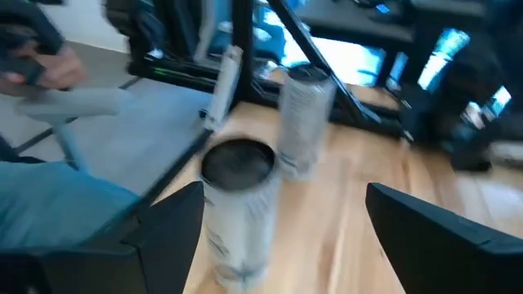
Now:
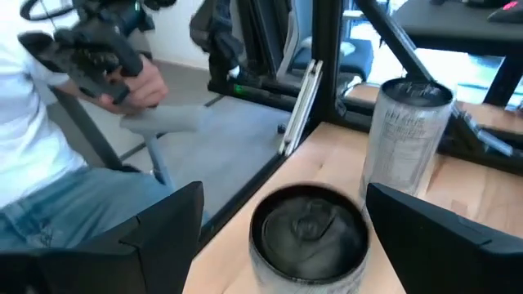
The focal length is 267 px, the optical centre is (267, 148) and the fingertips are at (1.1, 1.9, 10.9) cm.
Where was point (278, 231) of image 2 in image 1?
[220, 168]
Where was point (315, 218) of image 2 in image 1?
[243, 157]
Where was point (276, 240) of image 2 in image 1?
[219, 173]
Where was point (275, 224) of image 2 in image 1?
[217, 165]
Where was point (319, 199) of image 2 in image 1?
[245, 146]
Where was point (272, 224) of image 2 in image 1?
[216, 165]
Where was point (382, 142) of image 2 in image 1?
[289, 114]
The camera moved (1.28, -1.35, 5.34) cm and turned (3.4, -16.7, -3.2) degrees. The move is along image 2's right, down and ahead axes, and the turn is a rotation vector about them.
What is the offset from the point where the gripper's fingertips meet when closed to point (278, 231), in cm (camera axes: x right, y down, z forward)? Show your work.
In image 1: (220, 168)
Lens distortion: small
Without the rotation = (220, 168) rotated by (-3.4, 16.7, 3.2) degrees = (297, 183)
Disparity in y = 183 - 231 = -48 px
Pixels from centre = 183 - 148 = 35 px
Depth = (focal length · move down - pixels from centre · move ahead) / disparity = (267 · (-1.35) - 35 · 5.34) / (-48) = (-360.45 - 186.9) / (-48) = -547.35 / (-48) = 11.4 cm
Right of the camera = (x - centre x) · depth / focal length = (278 - 267) · 11.4 / 267 = 0.5 cm
Down from the camera = (y - centre y) · depth / focal length = (231 - 148) · 11.4 / 267 = 3.5 cm
From the fingertips = (right, down, depth) - fingertips = (0.5, 3.5, 11.4) - (1.1, 1.9, 10.9) = (-0.6, 1.6, 0.5) cm
Is that point where the fingertips would close? maybe
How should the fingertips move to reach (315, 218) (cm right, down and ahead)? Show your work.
In image 1: (243, 157)
Lens distortion: small
Without the rotation = (243, 157) rotated by (-3.4, 16.7, 3.2) degrees = (321, 174)
Disparity in y = 174 - 218 = -44 px
Pixels from centre = 174 - 148 = 26 px
Depth = (focal length · move down - pixels from centre · move ahead) / disparity = (267 · (-1.35) - 26 · 5.34) / (-44) = (-360.45 - 138.84) / (-44) = -499.29 / (-44) = 11.3 cm
Right of the camera = (x - centre x) · depth / focal length = (315 - 267) · 11.3 / 267 = 2.0 cm
Down from the camera = (y - centre y) · depth / focal length = (218 - 148) · 11.3 / 267 = 3.0 cm
From the fingertips = (right, down, depth) - fingertips = (2.0, 3.0, 11.3) - (1.1, 1.9, 10.9) = (0.9, 1.1, 0.4) cm
Is that point where the fingertips would close? maybe
